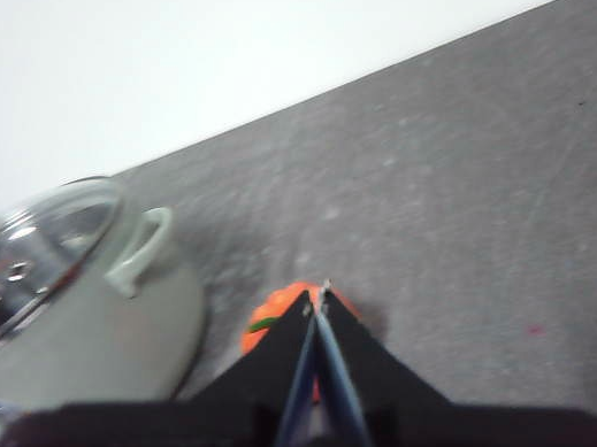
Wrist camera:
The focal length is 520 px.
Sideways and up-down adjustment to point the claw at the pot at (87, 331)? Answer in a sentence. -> The move is 15 cm left and 13 cm down.
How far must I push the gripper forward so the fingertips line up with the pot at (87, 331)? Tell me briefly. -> 17 cm or so.
